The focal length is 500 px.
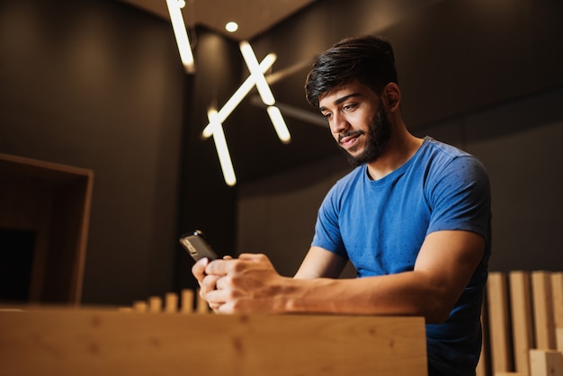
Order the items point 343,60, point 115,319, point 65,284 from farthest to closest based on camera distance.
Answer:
1. point 65,284
2. point 343,60
3. point 115,319

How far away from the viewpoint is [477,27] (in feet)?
10.4

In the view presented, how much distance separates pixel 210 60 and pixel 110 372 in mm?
5130

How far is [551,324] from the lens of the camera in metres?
2.71

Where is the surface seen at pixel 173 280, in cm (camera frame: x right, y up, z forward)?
(-104, -89, 482)

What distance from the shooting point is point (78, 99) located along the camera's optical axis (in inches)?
181

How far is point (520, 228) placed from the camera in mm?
3137

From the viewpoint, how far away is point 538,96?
3.22m

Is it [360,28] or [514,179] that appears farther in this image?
[360,28]

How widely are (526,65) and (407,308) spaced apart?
2706 mm

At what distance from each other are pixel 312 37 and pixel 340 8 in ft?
1.37

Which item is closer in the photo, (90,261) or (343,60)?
(343,60)

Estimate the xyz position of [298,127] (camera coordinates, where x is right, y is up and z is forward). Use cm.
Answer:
(15, 55, 455)

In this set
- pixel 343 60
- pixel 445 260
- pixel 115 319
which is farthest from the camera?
pixel 343 60

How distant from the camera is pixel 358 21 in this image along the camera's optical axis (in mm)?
4352

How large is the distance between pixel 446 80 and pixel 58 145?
3.23m

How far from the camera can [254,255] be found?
0.96 m

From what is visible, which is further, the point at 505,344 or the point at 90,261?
the point at 90,261

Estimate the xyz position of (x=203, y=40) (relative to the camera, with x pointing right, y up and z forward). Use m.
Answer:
(-0.84, 1.59, 5.43)

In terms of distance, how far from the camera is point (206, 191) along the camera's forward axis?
16.9ft

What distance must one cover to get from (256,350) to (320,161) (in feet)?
13.2

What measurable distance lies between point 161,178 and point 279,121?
7.28 ft

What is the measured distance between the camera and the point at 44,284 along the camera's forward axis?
14.2ft
